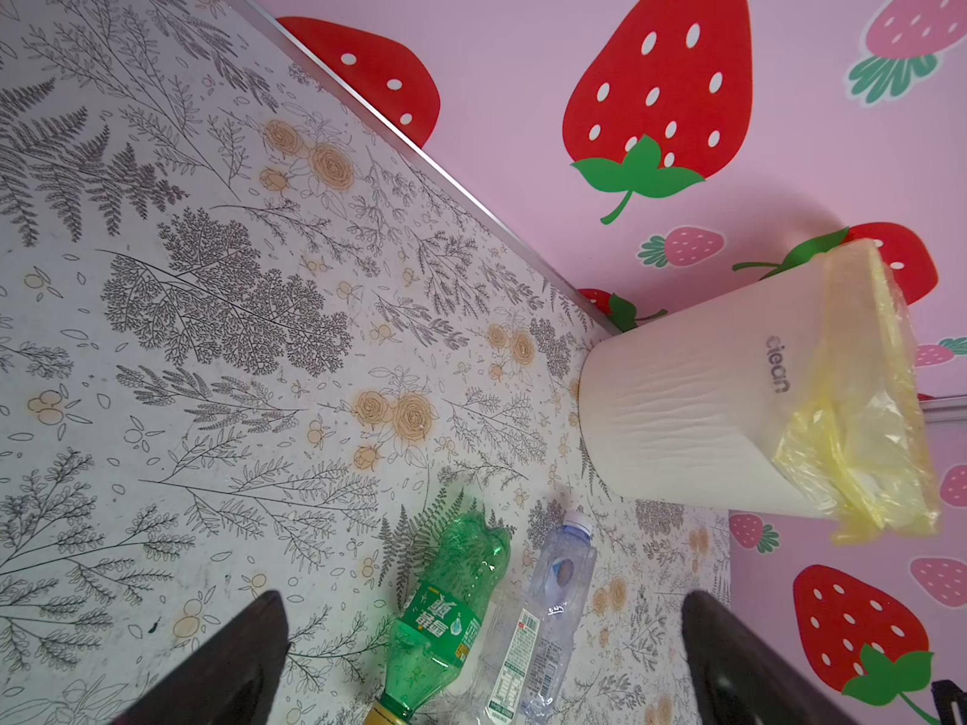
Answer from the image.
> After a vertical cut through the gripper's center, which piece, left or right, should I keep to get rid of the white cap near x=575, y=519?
Left.
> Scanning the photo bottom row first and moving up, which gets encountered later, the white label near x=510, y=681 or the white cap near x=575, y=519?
The white cap.
